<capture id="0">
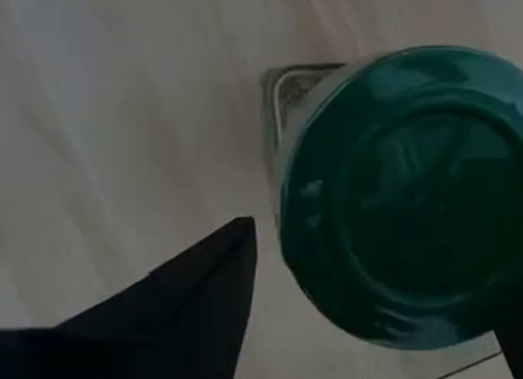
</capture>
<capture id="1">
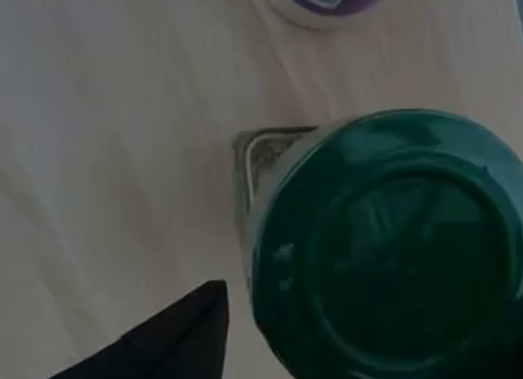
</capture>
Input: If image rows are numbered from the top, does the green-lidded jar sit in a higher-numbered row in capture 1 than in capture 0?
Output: yes
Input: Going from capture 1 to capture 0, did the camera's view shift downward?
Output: yes
